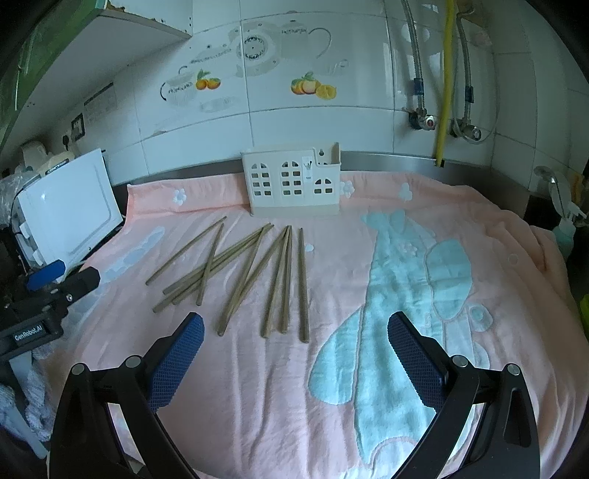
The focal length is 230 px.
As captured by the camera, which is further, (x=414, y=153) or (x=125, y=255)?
(x=414, y=153)

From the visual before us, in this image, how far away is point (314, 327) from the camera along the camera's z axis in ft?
0.79

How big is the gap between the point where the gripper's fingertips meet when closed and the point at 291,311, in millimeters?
139

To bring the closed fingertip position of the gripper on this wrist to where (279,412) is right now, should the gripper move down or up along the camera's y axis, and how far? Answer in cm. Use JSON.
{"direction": "down", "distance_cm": 10.6}

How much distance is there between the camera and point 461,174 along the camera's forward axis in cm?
43.6

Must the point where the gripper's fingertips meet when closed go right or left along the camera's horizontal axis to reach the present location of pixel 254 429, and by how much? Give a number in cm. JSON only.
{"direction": "left", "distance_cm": 3.5}

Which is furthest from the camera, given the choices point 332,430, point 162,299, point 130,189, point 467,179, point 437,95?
point 130,189

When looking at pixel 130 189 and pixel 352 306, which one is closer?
pixel 352 306

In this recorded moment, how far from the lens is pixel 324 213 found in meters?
0.46

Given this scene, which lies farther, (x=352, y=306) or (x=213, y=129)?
(x=213, y=129)

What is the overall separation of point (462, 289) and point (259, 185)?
40.6 cm

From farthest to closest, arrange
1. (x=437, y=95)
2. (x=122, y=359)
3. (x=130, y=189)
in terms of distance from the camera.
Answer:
1. (x=130, y=189)
2. (x=437, y=95)
3. (x=122, y=359)

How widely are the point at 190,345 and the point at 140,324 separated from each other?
23.7 centimetres

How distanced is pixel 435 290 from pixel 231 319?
26.8 centimetres

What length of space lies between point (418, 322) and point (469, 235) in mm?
270

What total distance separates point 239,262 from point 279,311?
12.0cm

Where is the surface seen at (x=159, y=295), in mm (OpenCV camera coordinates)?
(-203, 68, 294)

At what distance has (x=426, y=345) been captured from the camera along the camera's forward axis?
0.07 m

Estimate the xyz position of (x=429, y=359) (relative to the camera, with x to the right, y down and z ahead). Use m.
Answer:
(0.049, 0.039, 0.064)

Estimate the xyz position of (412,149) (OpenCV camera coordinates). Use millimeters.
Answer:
(287, -243, 452)

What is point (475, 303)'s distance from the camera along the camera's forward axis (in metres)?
0.23

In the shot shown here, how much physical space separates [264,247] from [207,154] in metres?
0.31

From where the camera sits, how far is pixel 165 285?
31.4cm

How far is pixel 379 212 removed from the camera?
0.47 meters

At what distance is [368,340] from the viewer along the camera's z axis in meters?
0.22

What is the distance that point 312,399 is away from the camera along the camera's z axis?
6.75 inches

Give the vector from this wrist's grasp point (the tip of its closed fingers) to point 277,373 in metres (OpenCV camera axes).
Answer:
(-0.017, 0.083, 0.068)
